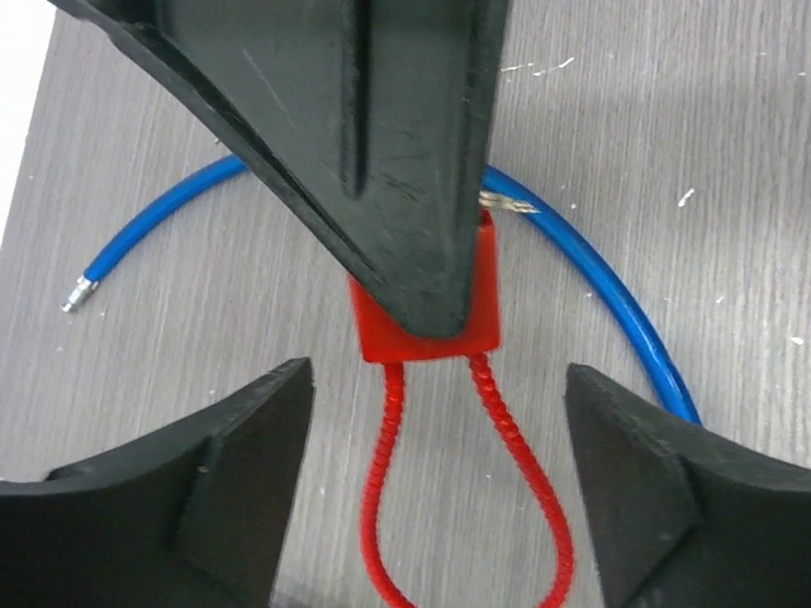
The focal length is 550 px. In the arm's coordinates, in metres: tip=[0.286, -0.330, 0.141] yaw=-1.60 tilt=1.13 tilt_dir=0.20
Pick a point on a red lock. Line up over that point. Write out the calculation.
Red lock: pixel (389, 345)
Spot straight below the gripper: (435, 372)
Offset right in the picture ≈ 0.004 m
Offset up in the picture ≈ 0.003 m
Picture right, in the arm's axes = (cos(yaw), sin(yaw)) = (cos(-1.60), sin(-1.60)) = (-0.029, -1.000)
Picture up, in the arm's axes = (-sin(yaw), cos(yaw)) = (1.000, -0.029)
Move = offset right × picture right + offset up × picture up = 0.004 × (-0.029, -1.000) + 0.003 × (1.000, -0.029) = (0.003, -0.004) m
Target = tip + move = (0.286, -0.330) + (0.003, -0.004) = (0.289, -0.334) m
Length of the move = √(0.003² + (-0.004)²) = 0.005 m
Lined up already (within 0.02 m)? 0.005 < 0.02, so yes
